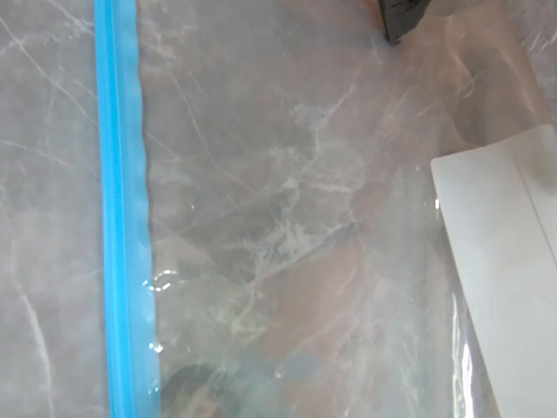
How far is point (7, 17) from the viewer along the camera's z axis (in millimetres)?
100

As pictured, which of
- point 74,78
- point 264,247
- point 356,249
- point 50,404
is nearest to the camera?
point 50,404

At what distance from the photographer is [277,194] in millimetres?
137

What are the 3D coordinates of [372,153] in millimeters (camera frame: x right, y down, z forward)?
(35, -19, 168)

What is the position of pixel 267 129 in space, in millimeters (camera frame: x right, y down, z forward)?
(-5, -25, 141)

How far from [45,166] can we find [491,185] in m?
0.16

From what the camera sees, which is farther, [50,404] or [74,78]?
[74,78]

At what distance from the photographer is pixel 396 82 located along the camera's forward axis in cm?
18.7

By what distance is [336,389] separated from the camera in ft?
0.44

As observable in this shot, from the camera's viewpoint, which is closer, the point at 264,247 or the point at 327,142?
the point at 264,247

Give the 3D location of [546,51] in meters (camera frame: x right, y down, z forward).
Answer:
(0.155, -0.086, 0.278)

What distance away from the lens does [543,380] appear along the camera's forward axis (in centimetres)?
14.7

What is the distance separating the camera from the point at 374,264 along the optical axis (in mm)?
156

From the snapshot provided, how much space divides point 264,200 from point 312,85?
5.0 cm

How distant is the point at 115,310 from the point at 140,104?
2.18 inches

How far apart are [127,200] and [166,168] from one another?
15 millimetres

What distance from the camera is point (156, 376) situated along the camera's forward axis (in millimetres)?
100

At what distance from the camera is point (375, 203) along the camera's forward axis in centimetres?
16.3

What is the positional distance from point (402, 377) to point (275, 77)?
10.9cm

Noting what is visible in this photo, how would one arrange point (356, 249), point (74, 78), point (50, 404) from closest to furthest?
1. point (50, 404)
2. point (74, 78)
3. point (356, 249)

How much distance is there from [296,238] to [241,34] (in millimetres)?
67

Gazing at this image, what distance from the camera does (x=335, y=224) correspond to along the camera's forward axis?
0.489ft

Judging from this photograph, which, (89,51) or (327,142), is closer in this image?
(89,51)
